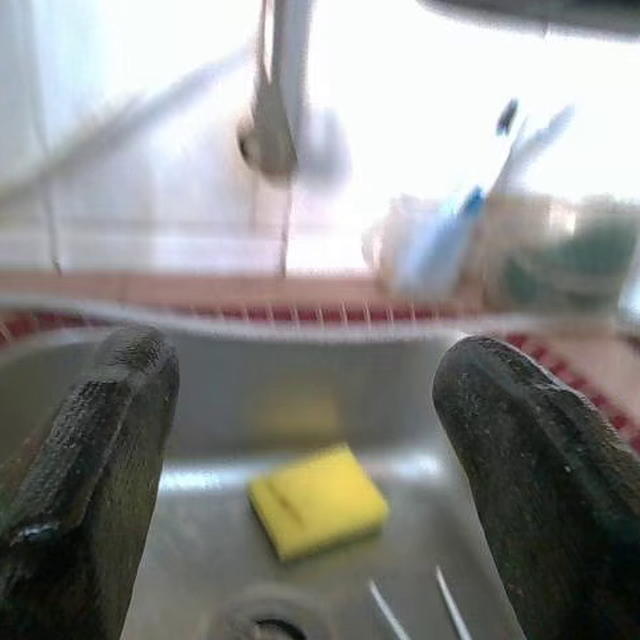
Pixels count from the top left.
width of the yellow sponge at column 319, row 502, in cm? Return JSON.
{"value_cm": 10.0}
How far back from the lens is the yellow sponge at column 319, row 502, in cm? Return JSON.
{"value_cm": 41.9}
